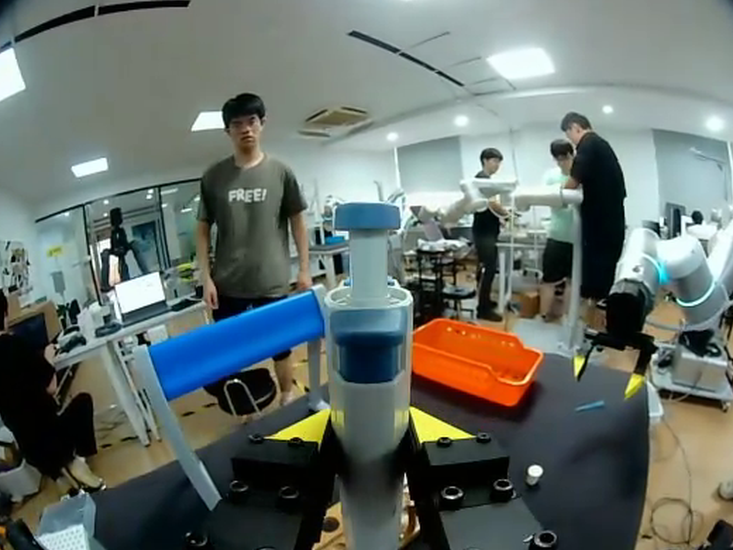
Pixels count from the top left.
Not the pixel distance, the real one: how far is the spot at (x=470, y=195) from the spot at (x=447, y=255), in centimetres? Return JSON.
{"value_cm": 85.7}

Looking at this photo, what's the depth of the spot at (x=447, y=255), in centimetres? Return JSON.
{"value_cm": 238.2}

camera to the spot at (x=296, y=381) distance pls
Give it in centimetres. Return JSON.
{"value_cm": 210.5}

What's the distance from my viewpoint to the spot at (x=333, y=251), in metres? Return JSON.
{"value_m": 3.236}

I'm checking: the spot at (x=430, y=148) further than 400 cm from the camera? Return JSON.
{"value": true}

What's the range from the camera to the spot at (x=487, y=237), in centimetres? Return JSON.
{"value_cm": 270.1}

